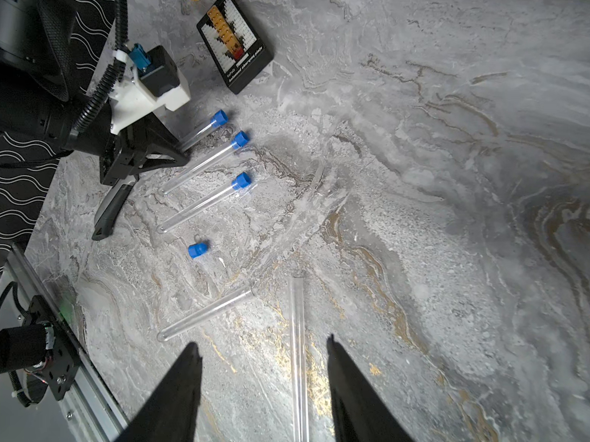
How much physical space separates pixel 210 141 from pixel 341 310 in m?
0.262

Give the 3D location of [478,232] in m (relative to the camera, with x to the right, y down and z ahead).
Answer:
(0.142, 0.008, 0.217)

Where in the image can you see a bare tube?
(298,345)

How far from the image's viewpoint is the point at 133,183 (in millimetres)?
388

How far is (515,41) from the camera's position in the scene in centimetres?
23.1

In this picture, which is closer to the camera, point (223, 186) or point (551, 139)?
point (551, 139)

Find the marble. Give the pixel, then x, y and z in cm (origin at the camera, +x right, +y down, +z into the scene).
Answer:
(465, 188), at (13.8, -2.5, 22.5)

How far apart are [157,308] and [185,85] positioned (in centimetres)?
26.8

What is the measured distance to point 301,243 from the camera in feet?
0.883

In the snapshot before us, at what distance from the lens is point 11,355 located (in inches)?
13.60

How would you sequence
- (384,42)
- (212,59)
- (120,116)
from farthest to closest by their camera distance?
(212,59) > (384,42) > (120,116)

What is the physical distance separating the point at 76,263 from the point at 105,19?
1.736ft

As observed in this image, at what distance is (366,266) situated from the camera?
0.794 feet

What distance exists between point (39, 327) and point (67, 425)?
15.3 centimetres

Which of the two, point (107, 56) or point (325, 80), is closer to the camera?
point (325, 80)

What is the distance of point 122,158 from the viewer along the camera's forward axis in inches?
10.70

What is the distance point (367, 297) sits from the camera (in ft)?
0.779

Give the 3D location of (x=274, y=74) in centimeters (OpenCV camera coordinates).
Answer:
(-2.8, -17.5, 31.9)

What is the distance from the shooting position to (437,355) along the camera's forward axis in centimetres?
21.3
